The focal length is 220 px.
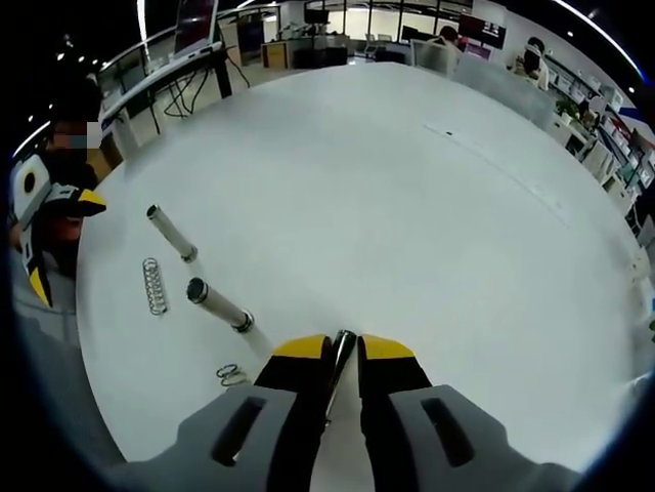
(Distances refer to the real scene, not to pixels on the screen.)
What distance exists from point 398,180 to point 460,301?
128mm

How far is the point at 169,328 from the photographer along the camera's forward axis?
11.8cm

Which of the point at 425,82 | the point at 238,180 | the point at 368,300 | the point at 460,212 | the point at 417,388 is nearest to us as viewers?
the point at 417,388

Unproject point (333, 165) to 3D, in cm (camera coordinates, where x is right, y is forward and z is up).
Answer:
(-0.3, 21.6, 7.9)

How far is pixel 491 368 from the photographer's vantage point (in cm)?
10.2

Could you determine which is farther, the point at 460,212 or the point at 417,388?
the point at 460,212

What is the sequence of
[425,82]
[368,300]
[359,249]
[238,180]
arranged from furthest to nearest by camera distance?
[425,82], [238,180], [359,249], [368,300]

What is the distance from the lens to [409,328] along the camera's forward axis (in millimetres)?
125

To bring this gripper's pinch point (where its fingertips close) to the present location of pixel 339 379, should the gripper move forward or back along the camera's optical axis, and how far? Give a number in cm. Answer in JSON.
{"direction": "back", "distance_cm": 1.8}

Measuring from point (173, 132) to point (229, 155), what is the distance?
0.256 metres

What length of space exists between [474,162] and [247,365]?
1.072 ft

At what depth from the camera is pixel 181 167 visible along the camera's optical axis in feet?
0.762

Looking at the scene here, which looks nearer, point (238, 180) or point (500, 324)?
point (500, 324)

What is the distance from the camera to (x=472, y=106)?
40.8cm

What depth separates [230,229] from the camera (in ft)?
0.556

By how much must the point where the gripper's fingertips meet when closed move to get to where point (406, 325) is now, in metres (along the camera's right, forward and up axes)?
(0.041, 0.000, 0.009)

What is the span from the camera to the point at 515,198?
199 millimetres

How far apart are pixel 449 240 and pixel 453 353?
91 mm

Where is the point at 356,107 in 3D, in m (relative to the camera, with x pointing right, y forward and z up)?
(0.034, 0.318, 0.229)

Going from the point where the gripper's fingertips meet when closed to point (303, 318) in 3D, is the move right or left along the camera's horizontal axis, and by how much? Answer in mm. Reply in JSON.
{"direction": "left", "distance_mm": 25}

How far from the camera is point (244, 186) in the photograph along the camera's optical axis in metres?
0.201

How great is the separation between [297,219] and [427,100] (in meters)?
0.419

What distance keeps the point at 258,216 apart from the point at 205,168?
5.07 inches

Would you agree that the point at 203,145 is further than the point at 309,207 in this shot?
Yes

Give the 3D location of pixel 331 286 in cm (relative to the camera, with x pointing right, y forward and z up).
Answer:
(-0.4, 14.2, -3.0)

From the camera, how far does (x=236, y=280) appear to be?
5.64 inches

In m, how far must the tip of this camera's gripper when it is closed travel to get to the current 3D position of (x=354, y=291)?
0.033
